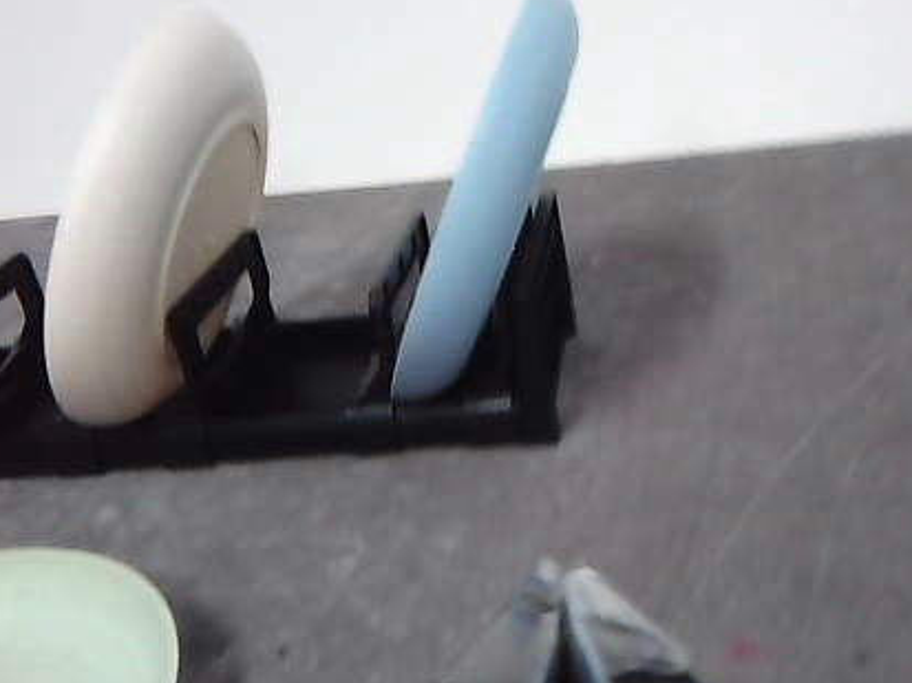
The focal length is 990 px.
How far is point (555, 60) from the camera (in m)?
0.365
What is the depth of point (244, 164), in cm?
47.4
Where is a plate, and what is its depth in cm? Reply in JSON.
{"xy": [166, 184], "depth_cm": 39.7}
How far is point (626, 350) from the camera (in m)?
0.506
